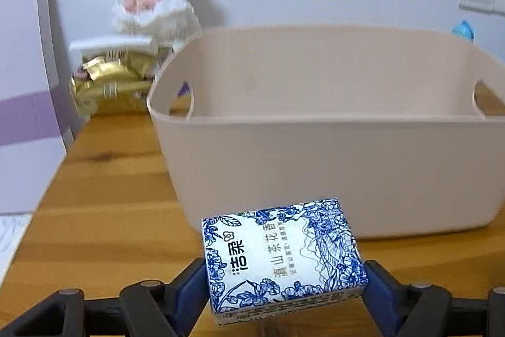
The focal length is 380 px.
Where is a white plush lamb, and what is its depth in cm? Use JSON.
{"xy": [151, 6], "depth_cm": 49.3}
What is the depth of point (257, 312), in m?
0.134
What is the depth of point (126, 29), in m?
0.501
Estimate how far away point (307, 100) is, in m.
0.414
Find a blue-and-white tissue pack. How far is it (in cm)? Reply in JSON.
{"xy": [276, 260], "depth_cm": 14.2}
